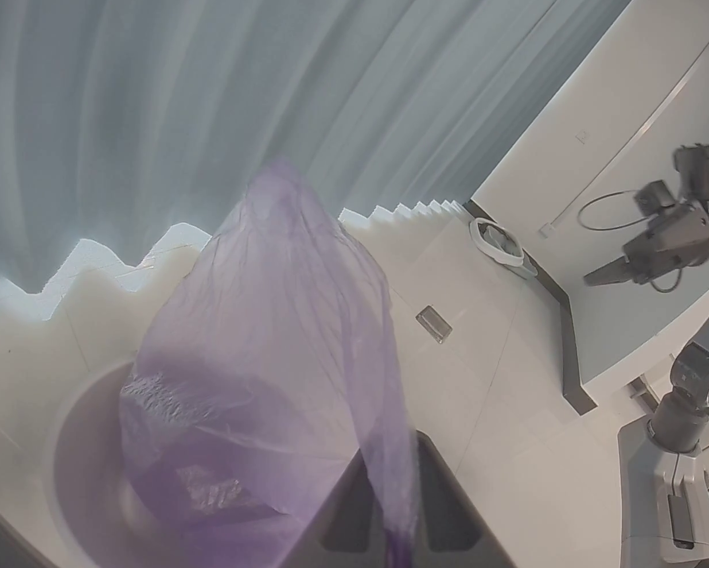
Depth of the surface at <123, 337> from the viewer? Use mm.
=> 482 millimetres.
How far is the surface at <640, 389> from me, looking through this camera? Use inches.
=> 55.3 inches.
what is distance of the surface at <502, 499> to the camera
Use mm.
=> 574 millimetres.
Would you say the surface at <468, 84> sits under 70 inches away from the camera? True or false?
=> True.
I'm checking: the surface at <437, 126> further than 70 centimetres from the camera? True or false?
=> True.
